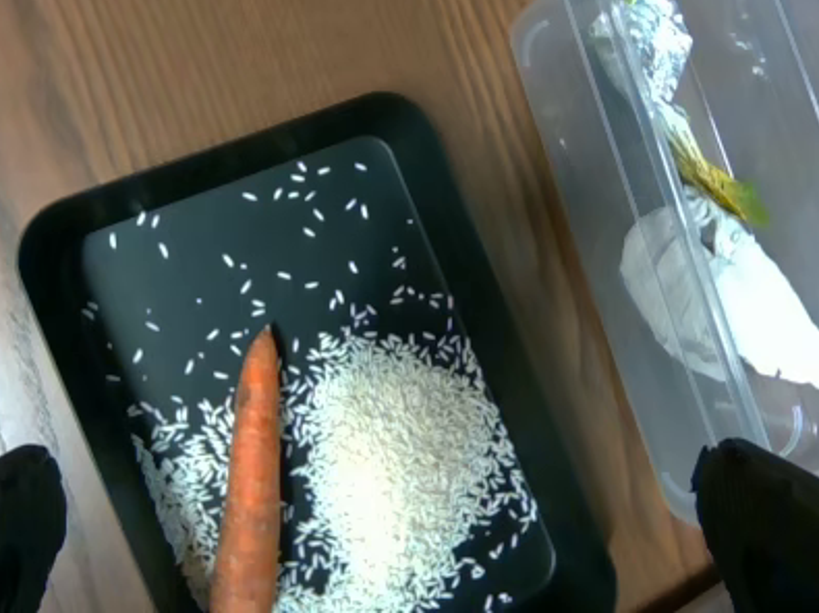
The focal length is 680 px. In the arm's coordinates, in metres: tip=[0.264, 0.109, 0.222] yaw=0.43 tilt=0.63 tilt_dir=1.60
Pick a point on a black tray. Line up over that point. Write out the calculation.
Black tray: pixel (175, 290)
Spot straight below the gripper: (237, 370)
Error right in the picture ≈ -0.029 m
Error up in the picture ≈ 0.035 m
Picture right, in the arm's axes = (cos(yaw), sin(yaw)) = (cos(0.43), sin(0.43)) = (0.909, 0.417)
Picture up, in the arm's axes = (-sin(yaw), cos(yaw)) = (-0.417, 0.909)
Move = error right * picture right + error up * picture up = -0.029 * (0.909, 0.417) + 0.035 * (-0.417, 0.909) = (-0.041, 0.020) m
New position = tip + move = (0.264, 0.109) + (-0.041, 0.020) = (0.223, 0.129) m
Distance to move = sqrt((-0.041)^2 + 0.020^2) = 0.046 m
Lined up already (within 0.02 m)? 0.046 >= 0.02, so no
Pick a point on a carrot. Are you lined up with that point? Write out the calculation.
Carrot: pixel (243, 582)
Spot straight below the gripper: (237, 370)
Error right in the picture ≈ 0.004 m
Error up in the picture ≈ -0.088 m
Picture right, in the arm's axes = (cos(yaw), sin(yaw)) = (cos(0.43), sin(0.43)) = (0.909, 0.417)
Picture up, in the arm's axes = (-sin(yaw), cos(yaw)) = (-0.417, 0.909)
Move = error right * picture right + error up * picture up = 0.004 * (0.909, 0.417) + (-0.088) * (-0.417, 0.909) = (0.040, -0.078) m
New position = tip + move = (0.264, 0.109) + (0.040, -0.078) = (0.304, 0.031) m
Distance to move = sqrt(0.040^2 + (-0.078)^2) = 0.088 m
Lined up (within 0.02 m)? 0.088 >= 0.02, so no
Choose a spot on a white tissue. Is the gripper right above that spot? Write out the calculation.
White tissue: pixel (782, 344)
Spot straight below the gripper: (237, 370)
Error right in the picture ≈ 0.270 m
Error up in the picture ≈ 0.013 m
Picture right, in the arm's axes = (cos(yaw), sin(yaw)) = (cos(0.43), sin(0.43)) = (0.909, 0.417)
Picture up, in the arm's axes = (-sin(yaw), cos(yaw)) = (-0.417, 0.909)
Move = error right * picture right + error up * picture up = 0.270 * (0.909, 0.417) + 0.013 * (-0.417, 0.909) = (0.240, 0.124) m
New position = tip + move = (0.264, 0.109) + (0.240, 0.124) = (0.504, 0.233) m
Distance to move = sqrt(0.240^2 + 0.124^2) = 0.270 m
Lined up (within 0.02 m)? 0.270 >= 0.02, so no
